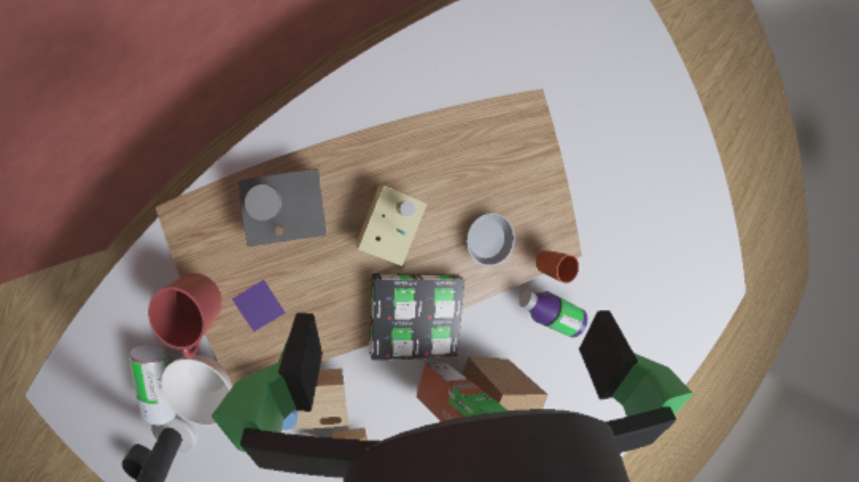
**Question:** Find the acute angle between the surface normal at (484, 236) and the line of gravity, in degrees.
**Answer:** 0

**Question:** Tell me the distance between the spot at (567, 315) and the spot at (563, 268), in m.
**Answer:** 0.082

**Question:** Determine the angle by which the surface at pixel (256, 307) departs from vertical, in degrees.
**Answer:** 90

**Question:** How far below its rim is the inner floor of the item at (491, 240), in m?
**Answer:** 0.016

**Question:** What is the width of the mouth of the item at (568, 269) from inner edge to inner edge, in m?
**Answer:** 0.044

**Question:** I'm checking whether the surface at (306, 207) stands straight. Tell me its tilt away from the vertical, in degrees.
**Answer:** 90

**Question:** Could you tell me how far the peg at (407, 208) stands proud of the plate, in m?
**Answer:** 0.029

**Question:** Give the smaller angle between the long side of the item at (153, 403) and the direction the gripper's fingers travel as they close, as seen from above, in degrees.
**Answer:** 84

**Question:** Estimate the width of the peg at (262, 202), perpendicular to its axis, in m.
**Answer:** 0.043

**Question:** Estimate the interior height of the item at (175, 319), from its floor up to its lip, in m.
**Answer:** 0.090

